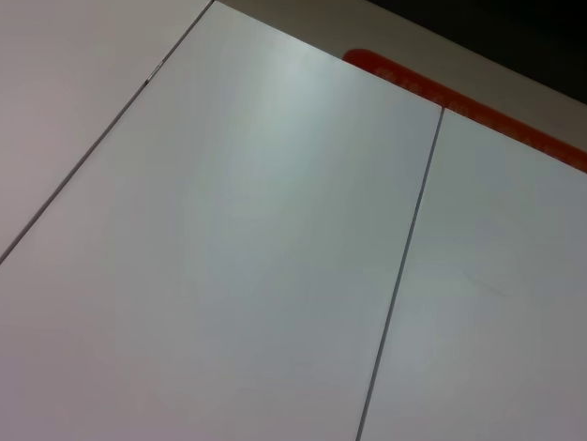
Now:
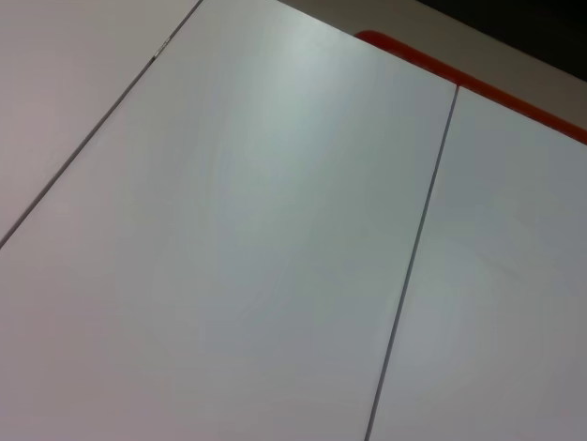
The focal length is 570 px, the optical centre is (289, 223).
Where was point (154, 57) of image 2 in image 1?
[147, 80]
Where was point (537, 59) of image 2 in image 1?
[523, 76]
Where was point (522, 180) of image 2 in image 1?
[505, 197]
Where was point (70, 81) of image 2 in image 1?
[69, 104]
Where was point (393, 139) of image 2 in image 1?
[381, 158]
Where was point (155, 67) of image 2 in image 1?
[151, 90]
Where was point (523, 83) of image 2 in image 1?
[509, 99]
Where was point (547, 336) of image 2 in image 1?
[530, 347]
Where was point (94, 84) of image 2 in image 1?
[92, 108]
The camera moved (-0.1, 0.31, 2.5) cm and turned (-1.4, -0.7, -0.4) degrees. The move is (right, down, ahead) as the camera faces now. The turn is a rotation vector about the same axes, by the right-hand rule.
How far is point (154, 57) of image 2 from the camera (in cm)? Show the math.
Match in image 1: (147, 80)
Lens distortion: small
Without the rotation = (147, 80) rotated by (1.4, 0.7, 0.4) degrees = (155, 65)
Disparity in y = 65 - 57 = 8 px, too small to triangulate
Depth ≈ 72.8 cm
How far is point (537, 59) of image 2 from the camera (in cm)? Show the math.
Match in image 1: (523, 76)
Lens distortion: small
Without the rotation = (523, 76) rotated by (1.4, 0.7, 0.4) degrees = (534, 62)
Disparity in x = 534 - 537 = -3 px, too small to triangulate
Depth ≈ 213.7 cm
